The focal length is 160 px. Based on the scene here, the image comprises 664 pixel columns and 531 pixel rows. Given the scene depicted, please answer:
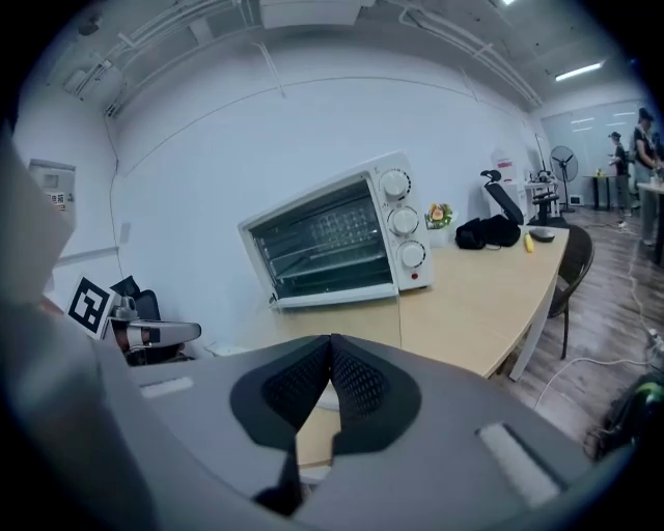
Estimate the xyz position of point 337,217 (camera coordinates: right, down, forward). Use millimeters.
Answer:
(20, -149, 529)

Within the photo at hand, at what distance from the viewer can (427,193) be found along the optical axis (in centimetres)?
117.9

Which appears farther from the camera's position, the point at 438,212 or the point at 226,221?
the point at 226,221

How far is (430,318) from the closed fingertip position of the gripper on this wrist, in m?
0.209

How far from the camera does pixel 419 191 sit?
116.1 cm

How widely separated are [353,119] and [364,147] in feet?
0.839

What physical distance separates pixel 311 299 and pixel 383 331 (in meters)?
0.195

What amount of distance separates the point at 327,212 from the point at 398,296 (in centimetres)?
36.0

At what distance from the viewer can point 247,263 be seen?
1031 millimetres

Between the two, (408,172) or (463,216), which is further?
(463,216)

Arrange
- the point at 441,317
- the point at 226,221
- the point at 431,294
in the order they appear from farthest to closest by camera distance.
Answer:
the point at 226,221
the point at 431,294
the point at 441,317

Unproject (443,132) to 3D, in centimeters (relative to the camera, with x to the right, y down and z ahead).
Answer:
(110.7, -127.5, 109.6)

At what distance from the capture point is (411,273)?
11.10 inches

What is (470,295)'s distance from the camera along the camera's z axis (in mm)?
228

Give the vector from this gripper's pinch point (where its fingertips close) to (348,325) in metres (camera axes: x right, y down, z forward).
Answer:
(0.038, 0.071, 0.180)

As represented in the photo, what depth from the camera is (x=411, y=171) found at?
224 millimetres

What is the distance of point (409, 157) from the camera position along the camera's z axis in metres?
1.093

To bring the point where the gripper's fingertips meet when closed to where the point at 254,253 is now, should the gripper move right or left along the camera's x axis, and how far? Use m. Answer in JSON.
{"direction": "left", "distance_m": 0.200}

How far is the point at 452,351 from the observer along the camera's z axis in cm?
15.6

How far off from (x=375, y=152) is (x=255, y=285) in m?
1.342

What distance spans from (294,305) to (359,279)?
18.3 centimetres

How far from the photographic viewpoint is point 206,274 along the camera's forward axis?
3.249ft

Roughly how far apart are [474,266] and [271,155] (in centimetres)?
123.4

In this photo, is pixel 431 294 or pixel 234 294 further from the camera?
pixel 234 294

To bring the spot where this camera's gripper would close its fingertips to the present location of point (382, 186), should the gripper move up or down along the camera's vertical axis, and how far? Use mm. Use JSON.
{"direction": "up", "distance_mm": 180}

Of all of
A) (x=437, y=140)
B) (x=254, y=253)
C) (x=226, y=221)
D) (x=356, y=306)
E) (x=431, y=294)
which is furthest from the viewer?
(x=437, y=140)

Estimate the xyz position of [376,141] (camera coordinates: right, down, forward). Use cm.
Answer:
(34.3, -92.6, 102.6)
